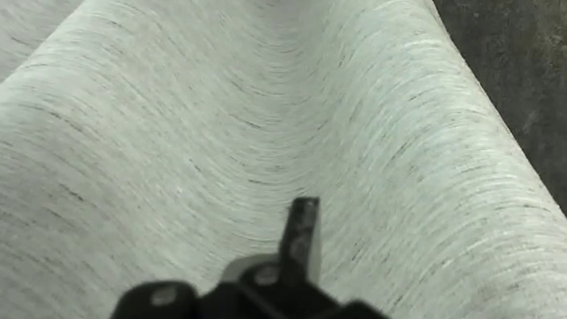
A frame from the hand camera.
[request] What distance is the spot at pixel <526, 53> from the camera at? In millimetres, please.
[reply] 1599 millimetres
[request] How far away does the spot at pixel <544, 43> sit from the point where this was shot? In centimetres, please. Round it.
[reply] 158 centimetres
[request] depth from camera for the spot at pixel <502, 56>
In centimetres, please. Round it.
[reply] 161 centimetres
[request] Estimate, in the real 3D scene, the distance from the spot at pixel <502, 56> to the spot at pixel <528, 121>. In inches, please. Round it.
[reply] 10 inches
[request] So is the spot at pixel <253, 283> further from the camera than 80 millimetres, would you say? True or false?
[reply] true
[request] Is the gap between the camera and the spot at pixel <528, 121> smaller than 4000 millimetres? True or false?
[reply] true
